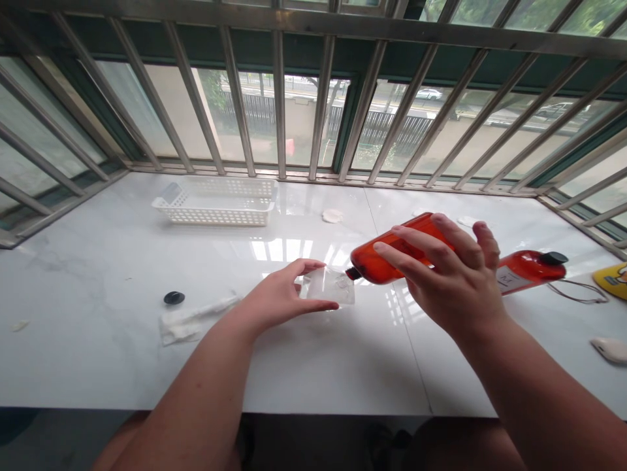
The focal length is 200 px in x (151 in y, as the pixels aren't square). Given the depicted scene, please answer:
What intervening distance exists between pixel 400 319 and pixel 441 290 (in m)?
0.203

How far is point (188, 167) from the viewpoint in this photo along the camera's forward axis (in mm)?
626

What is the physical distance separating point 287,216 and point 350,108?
1.716ft

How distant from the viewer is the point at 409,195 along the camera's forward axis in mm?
727

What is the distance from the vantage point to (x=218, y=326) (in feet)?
0.819

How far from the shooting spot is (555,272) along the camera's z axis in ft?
1.092

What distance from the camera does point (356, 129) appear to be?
51.3 centimetres

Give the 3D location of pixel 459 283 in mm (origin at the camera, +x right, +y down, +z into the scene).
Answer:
(141, 62, 200)

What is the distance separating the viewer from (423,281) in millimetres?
205

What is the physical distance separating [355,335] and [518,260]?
0.328 meters

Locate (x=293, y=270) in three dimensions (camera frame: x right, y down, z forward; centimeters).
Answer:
(-3.1, 7.0, 30.4)

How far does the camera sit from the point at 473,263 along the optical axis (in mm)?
201

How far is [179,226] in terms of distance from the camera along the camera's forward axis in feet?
1.601

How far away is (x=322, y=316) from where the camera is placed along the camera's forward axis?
35.2cm

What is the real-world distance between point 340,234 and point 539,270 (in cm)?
82.6

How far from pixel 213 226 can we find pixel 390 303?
17.80 inches

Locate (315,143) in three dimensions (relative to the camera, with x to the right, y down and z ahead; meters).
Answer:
(0.007, -0.340, 0.559)
